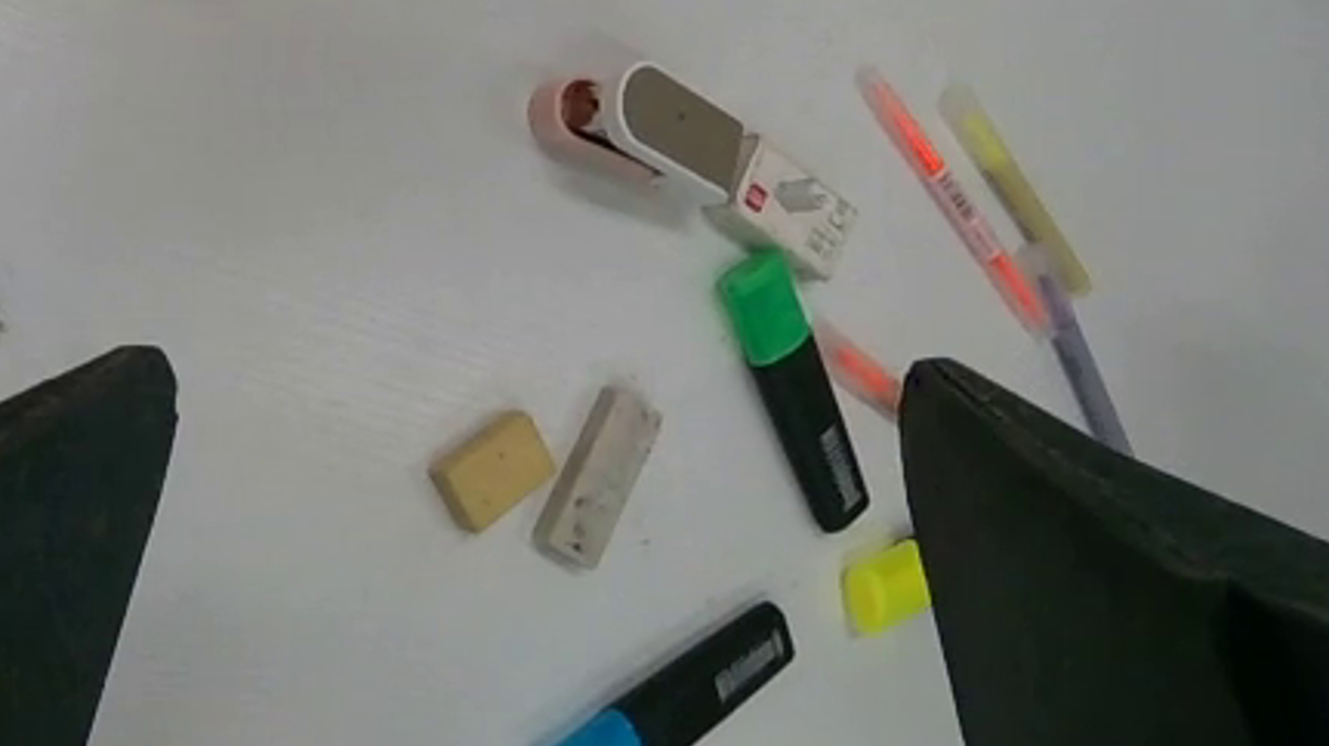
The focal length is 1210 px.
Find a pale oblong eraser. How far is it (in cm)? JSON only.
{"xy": [608, 451], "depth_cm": 37.6}
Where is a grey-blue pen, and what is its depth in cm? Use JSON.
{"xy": [1068, 343], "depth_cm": 52.4}
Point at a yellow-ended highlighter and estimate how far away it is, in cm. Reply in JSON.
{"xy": [966, 112], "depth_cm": 49.1}
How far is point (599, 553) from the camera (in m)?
0.372
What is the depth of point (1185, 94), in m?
0.592
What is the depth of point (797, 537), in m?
0.433
